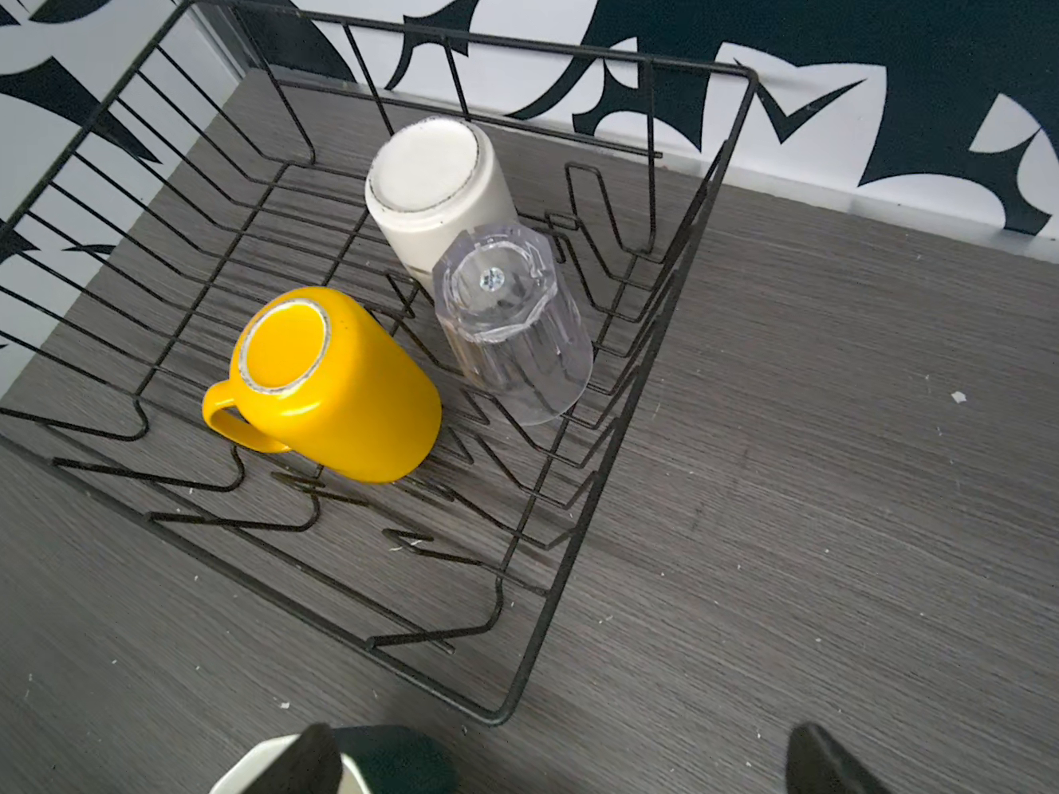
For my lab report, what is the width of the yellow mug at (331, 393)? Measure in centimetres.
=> Maybe 7.4 centimeters.
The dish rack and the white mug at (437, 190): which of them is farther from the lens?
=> Probably the dish rack.
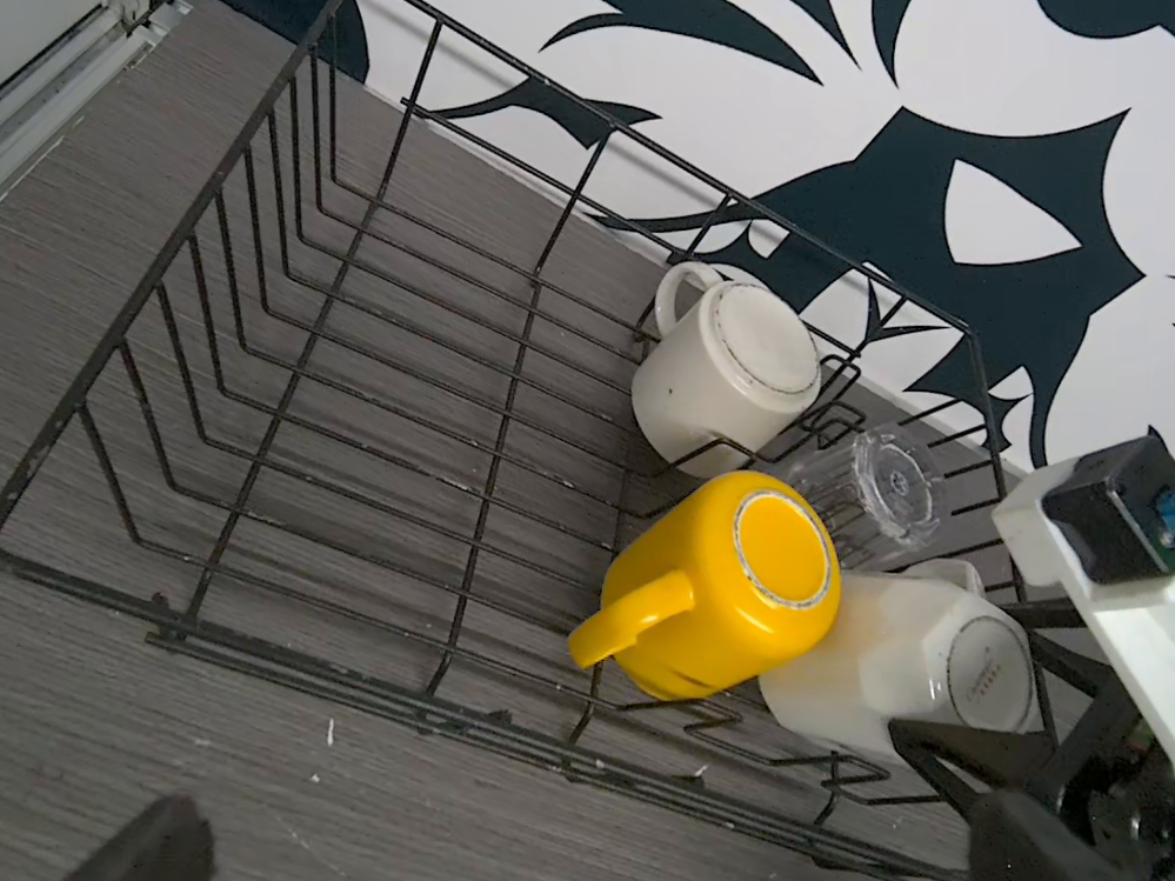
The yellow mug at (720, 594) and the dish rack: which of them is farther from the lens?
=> Probably the dish rack.
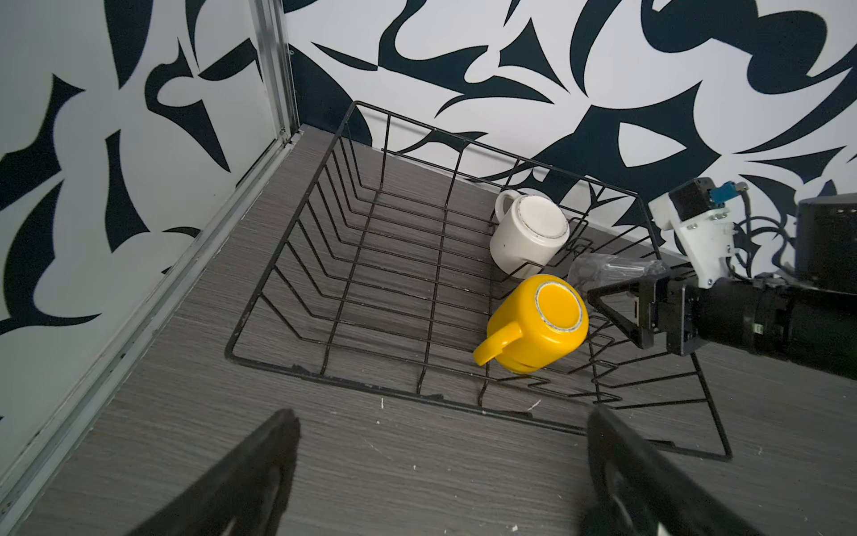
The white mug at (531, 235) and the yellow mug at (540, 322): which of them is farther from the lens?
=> Probably the white mug.
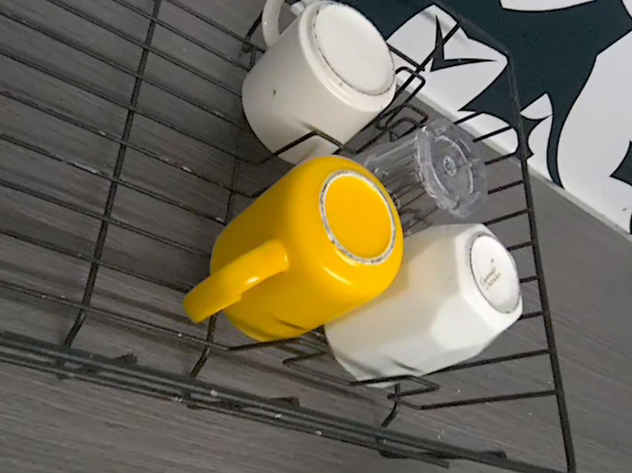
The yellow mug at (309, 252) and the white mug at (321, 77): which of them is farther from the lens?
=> Probably the white mug.
